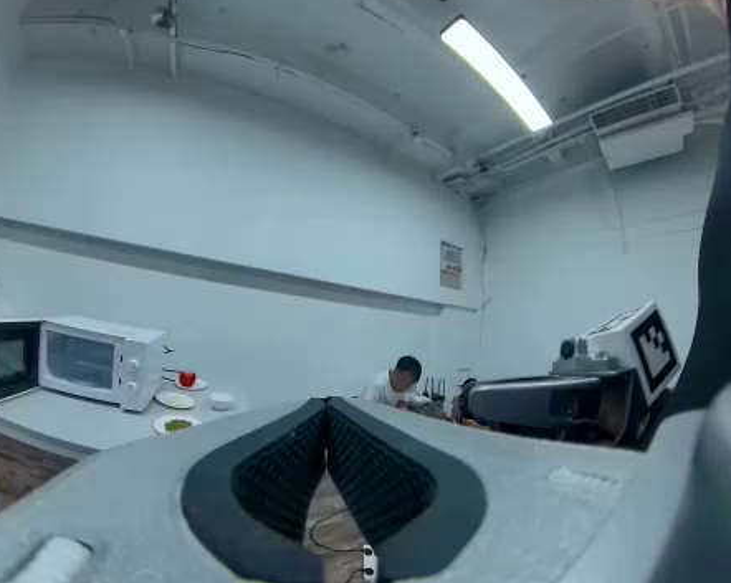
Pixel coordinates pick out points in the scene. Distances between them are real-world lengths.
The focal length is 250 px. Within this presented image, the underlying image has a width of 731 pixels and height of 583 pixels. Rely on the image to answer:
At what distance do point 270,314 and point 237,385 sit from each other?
2.795 ft

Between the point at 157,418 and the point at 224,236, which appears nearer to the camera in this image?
the point at 157,418

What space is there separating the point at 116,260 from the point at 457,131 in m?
3.47

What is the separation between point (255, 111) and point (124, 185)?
128.9 cm

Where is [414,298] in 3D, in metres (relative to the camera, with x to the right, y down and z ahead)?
(0.516, 0.071, 2.650)

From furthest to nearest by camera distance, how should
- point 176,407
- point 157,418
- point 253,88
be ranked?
point 253,88
point 176,407
point 157,418

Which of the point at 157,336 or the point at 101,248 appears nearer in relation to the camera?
the point at 157,336

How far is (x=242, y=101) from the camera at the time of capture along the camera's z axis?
1712 millimetres

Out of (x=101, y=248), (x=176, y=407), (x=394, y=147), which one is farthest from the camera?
(x=394, y=147)

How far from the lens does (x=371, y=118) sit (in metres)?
2.16

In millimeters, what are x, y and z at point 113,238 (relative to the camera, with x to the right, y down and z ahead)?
(-1769, -353, 1221)

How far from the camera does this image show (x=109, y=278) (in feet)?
4.23

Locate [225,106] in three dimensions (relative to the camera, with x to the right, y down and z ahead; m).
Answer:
(-1.180, -1.622, 1.632)

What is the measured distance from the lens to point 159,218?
4.597 ft

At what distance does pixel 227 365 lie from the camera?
1752mm

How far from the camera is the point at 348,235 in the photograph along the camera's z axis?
2.24m

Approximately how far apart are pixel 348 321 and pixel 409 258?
3.071 feet

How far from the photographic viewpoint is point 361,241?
2.31 metres

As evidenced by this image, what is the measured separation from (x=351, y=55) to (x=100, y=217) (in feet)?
7.92

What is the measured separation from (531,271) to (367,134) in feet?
8.10

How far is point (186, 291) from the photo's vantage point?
1.60m

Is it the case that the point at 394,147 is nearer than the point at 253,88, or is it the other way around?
the point at 253,88

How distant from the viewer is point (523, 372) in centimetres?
268.7
